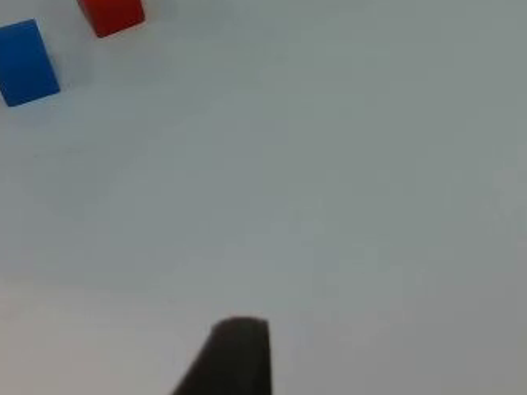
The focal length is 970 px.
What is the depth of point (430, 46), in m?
0.53
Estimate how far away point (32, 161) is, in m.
0.49
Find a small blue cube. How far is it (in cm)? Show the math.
Pixel: (15, 46)
Opposite edges: (7, 26), (32, 100)
Apparent span = √((32 − 7)² + (100 − 26)²) = 78 px
True span ≈ 4.0 cm
Depth = focal length × true span / apparent span = 970 × 4.0 / 78 = 49.7 cm
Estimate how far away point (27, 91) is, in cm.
50.9
